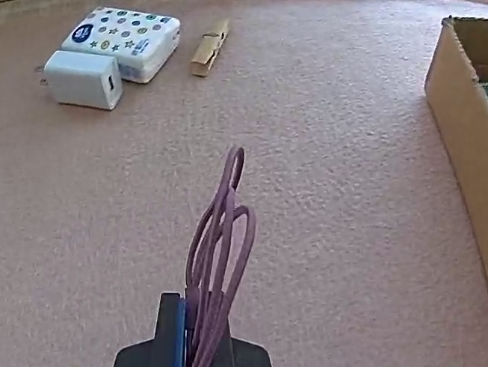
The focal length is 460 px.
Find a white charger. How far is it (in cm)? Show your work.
Pixel: (84, 79)
Endpoints: (79, 106), (86, 53)
Apparent span = sqrt((86 - 79)^2 + (106 - 53)^2) = 53 px
Physical span: about 3.7 cm
Distance = focal length * physical span / apparent span = 460 * 3.7 / 53 = 32.1 cm
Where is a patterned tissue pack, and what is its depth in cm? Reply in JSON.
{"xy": [124, 39], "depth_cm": 31.5}
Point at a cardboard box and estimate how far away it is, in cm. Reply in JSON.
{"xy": [465, 153], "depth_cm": 23.7}
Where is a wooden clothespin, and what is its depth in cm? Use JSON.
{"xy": [210, 48], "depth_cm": 32.9}
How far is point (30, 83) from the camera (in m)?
0.343
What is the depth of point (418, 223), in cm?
24.1
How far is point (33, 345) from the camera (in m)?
0.221
